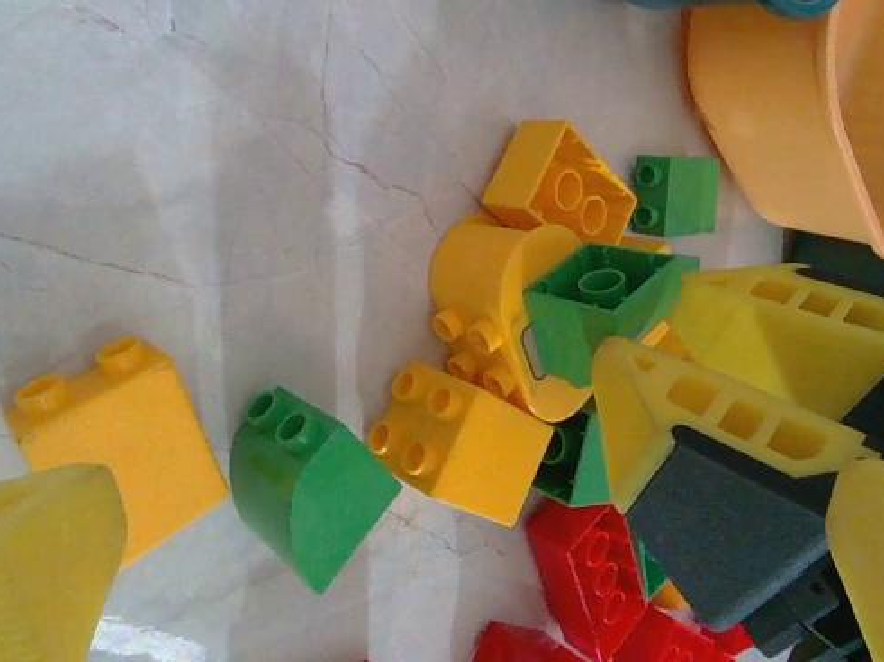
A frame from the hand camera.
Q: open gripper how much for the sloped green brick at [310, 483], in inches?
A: 1.6 inches.
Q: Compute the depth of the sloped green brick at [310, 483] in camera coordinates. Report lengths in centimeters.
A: 15.8 centimeters.
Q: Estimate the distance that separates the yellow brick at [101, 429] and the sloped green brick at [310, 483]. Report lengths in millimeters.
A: 45 millimeters.
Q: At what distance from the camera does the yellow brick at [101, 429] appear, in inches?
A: 5.6 inches.
